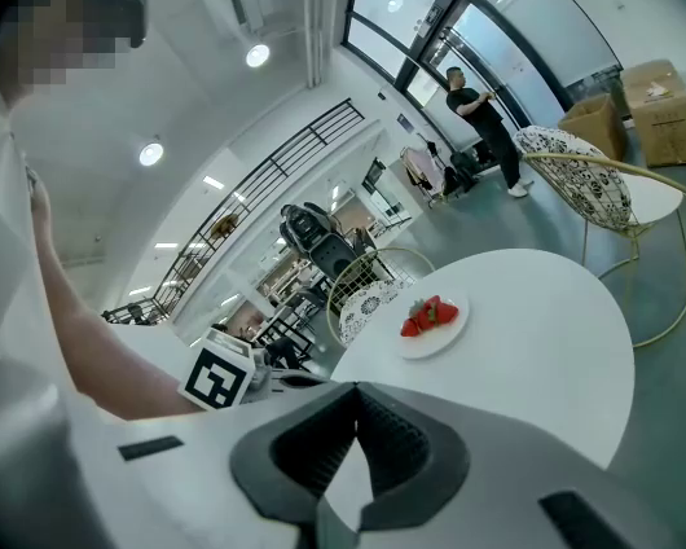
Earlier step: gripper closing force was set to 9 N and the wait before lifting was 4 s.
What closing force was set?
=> 9 N
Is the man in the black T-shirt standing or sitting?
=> He is standing.
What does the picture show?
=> A wide-angle gripper view of a bright indoor space with a round white table holding some red strawberries, wire-frame chairs, and a person standing in the background.
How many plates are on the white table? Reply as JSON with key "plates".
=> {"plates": 1}
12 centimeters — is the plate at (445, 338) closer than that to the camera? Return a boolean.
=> false
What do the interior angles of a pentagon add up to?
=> The interior angles of a pentagon add up to 540 degrees.
